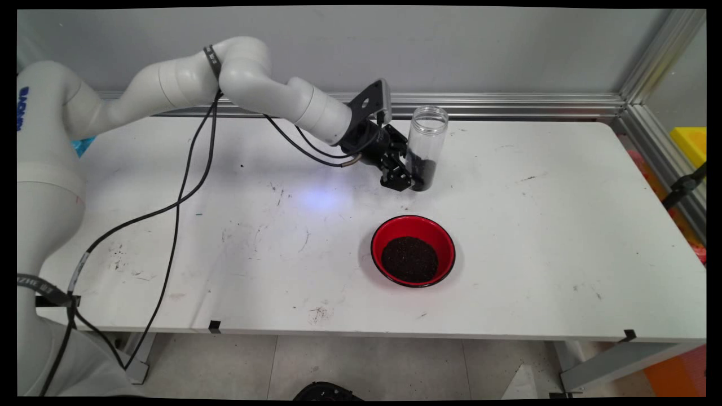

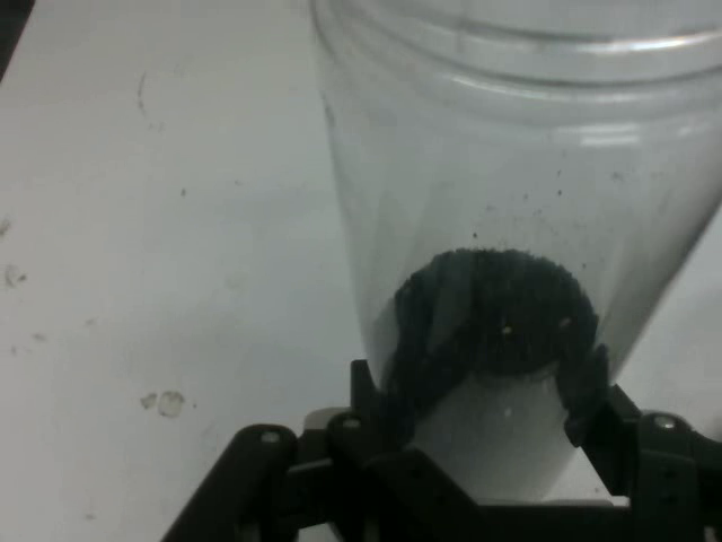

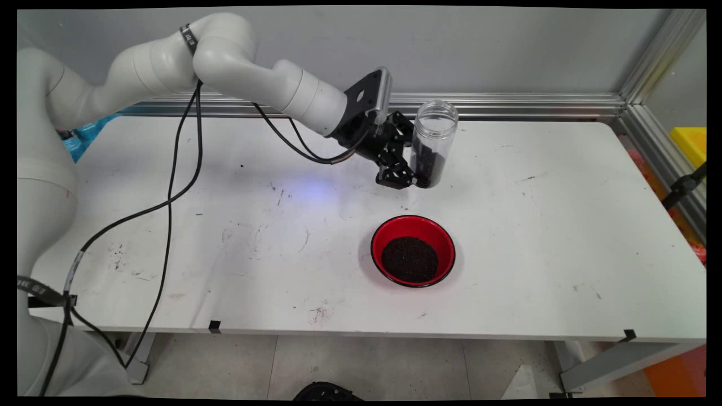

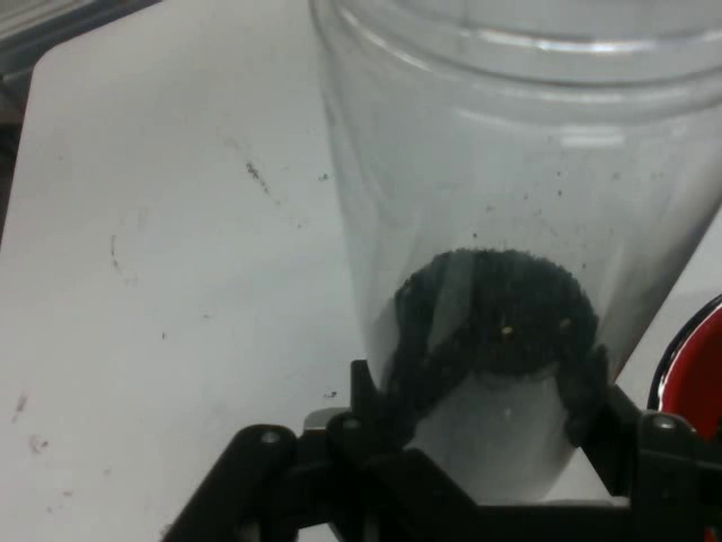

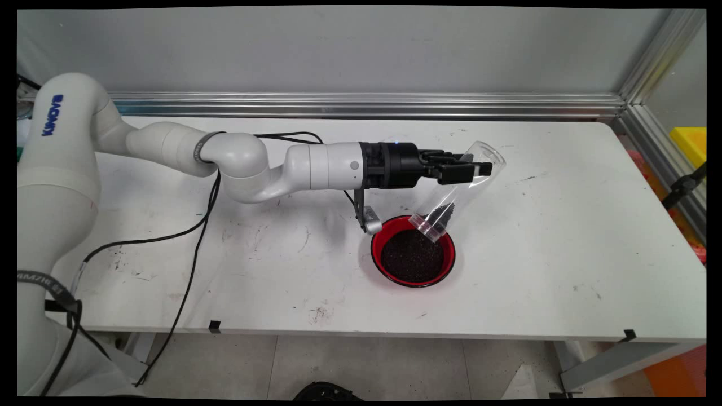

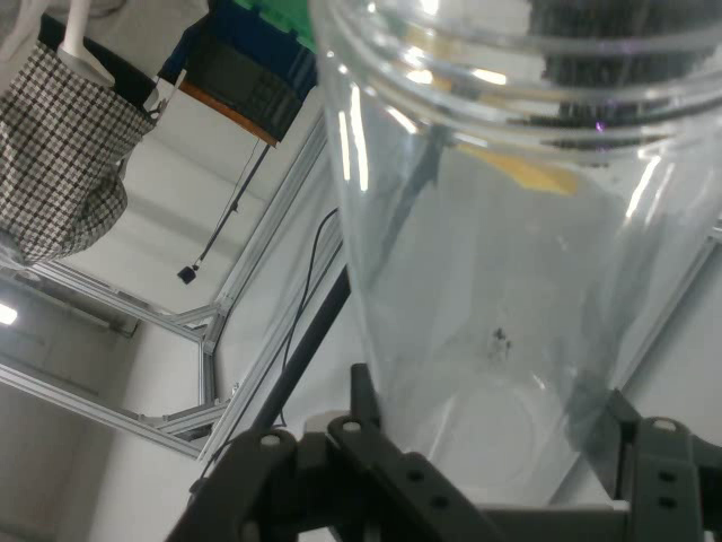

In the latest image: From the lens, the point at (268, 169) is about 322 cm away.
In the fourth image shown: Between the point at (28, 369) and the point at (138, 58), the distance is 32 cm.
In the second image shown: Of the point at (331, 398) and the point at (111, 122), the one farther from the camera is the point at (111, 122).
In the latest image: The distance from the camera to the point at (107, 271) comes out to 321 cm.
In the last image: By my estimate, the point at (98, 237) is 195 cm from the camera.
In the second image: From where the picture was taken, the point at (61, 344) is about 34 cm away.
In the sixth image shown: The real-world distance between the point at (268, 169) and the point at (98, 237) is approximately 136 cm.
